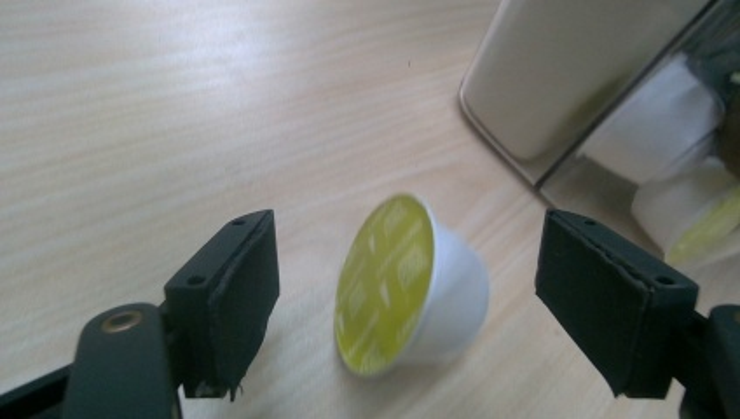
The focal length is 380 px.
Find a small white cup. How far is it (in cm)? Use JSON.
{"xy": [412, 290], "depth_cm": 9.1}
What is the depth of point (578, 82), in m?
0.155
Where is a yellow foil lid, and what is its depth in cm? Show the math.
Location: (386, 271)
Edges: (361, 375), (406, 195)
Size in the image = √((406 - 361)² + (375 - 195)²) = 186 px
True size ≈ 5.1 cm
Depth = focal length · true size / size in the image = 380 · 5.1 / 186 = 10.4 cm
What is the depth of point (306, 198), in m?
0.156
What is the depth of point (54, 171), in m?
0.136
